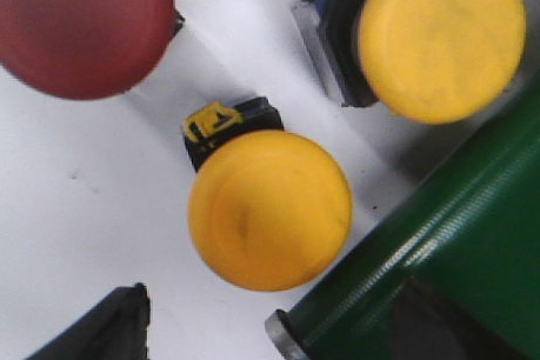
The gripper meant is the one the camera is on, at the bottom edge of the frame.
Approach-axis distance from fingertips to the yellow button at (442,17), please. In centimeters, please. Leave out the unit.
3.4
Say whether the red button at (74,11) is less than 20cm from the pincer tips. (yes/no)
yes
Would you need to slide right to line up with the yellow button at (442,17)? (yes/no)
yes
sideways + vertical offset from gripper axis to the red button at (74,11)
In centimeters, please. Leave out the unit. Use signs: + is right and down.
[-3.8, -6.5]
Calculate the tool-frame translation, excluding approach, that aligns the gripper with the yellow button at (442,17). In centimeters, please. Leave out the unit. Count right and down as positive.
[3.8, -6.3]
